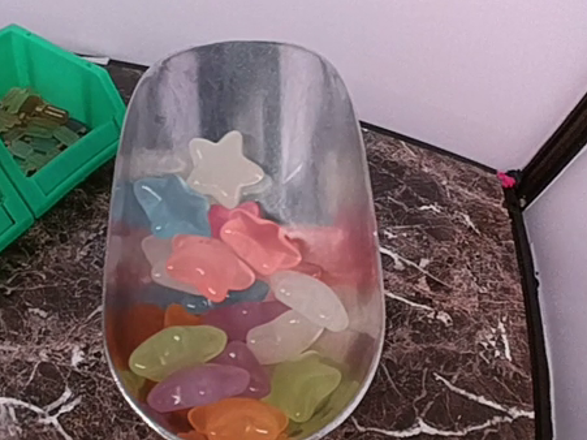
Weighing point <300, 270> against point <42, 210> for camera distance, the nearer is point <300, 270>.
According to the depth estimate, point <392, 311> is 0.366 metres from the camera.
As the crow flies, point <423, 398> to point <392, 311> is 0.078 metres.
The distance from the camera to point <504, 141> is 0.525 metres.
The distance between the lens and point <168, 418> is 0.085 metres.
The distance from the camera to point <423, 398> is 0.326 metres.
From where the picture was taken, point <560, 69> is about 0.435 metres away.
